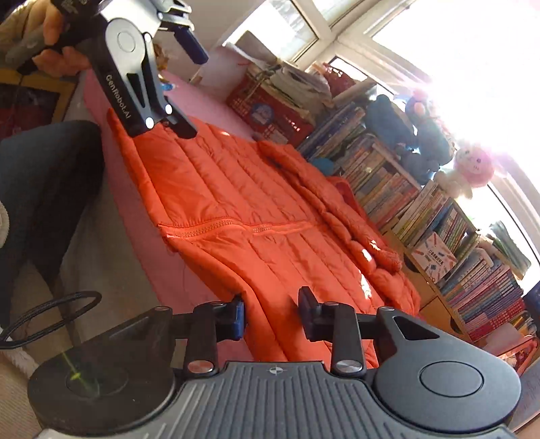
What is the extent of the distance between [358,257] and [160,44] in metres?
0.76

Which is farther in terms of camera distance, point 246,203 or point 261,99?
point 261,99

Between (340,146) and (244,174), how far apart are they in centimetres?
51.4

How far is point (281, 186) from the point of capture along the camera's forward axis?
0.40 meters

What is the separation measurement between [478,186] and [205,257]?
0.86 metres

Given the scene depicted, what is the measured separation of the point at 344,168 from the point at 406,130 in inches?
9.33

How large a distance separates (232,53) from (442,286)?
102.3cm

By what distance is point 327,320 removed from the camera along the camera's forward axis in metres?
0.10

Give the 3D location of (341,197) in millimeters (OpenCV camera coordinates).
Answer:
(139, -77, 527)

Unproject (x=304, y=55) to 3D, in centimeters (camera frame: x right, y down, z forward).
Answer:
(12.5, -79.2, 92.3)

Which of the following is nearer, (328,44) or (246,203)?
(246,203)

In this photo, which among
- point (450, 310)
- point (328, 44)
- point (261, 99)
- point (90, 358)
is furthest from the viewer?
point (328, 44)

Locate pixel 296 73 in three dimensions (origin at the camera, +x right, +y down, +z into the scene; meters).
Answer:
(0.068, -0.531, 0.720)

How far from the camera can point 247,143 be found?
449 millimetres

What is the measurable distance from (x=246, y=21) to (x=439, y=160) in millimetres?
789

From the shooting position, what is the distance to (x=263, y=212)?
0.27 m

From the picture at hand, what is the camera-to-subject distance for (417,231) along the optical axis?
2.259 ft

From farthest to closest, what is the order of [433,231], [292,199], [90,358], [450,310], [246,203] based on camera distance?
[433,231], [450,310], [292,199], [246,203], [90,358]

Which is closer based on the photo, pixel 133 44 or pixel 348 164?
pixel 133 44

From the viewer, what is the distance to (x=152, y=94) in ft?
0.45

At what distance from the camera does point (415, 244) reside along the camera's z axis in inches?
27.16

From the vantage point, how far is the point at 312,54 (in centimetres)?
94.0

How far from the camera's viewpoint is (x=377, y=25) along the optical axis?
79.7 centimetres
